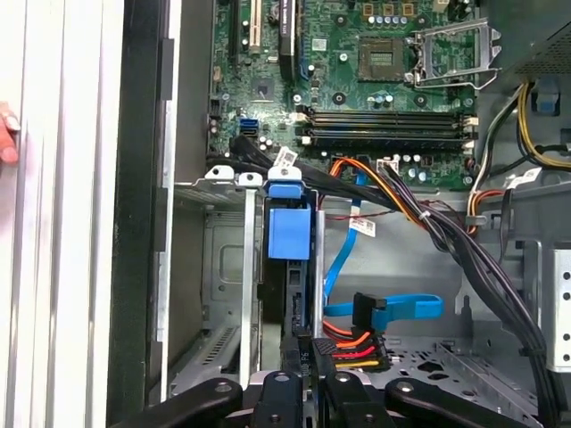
Depth check: is the surface at (78, 279) in front of the surface at (284, 197) from the camera's point of view? Answer: No
Depth check: is the surface at (89, 173) in front of the disk at (289, 234) from the camera's point of view? Answer: No
Depth check: is the surface at (116, 86) in front of the surface at (235, 335) from the camera's point of view? Answer: No
distance camera the surface at (509, 179)
In inches, please. Answer in a sentence. Answer: I'd estimate 12.9 inches.
What depth does the camera see the surface at (230, 62) at in inches? Answer in a sentence. Answer: Its depth is about 13.1 inches.
If you measured straight from the surface at (509, 179) to the disk at (289, 234) with a ruler, what would you get in inches? Tell me briefly. Answer: Estimated: 10.1 inches.
